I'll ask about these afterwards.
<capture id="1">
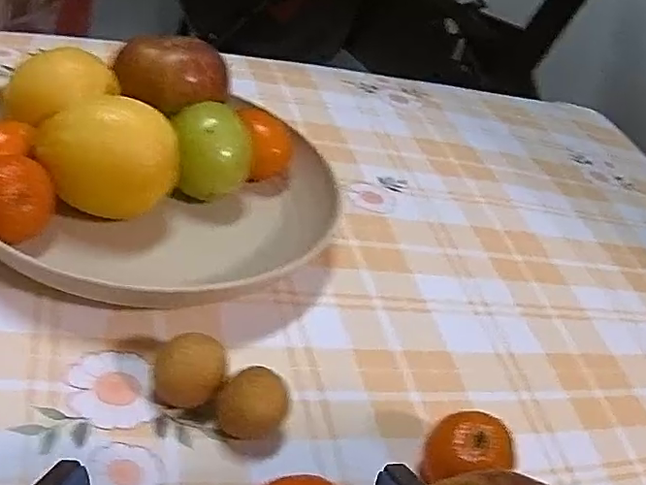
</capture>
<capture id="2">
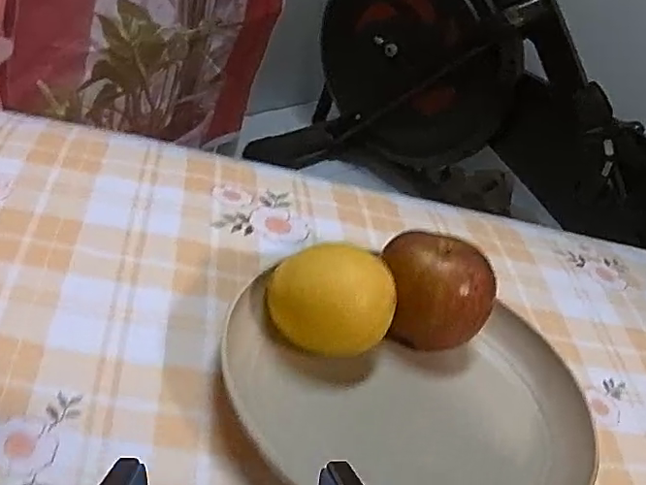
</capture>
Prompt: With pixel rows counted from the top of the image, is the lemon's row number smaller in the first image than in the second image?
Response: yes

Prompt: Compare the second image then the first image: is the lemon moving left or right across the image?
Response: left

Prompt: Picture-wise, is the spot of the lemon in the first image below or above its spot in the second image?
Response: above

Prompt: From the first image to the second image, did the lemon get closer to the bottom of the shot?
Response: yes

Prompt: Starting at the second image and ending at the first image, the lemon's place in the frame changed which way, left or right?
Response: left

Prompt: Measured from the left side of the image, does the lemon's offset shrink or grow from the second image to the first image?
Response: shrink

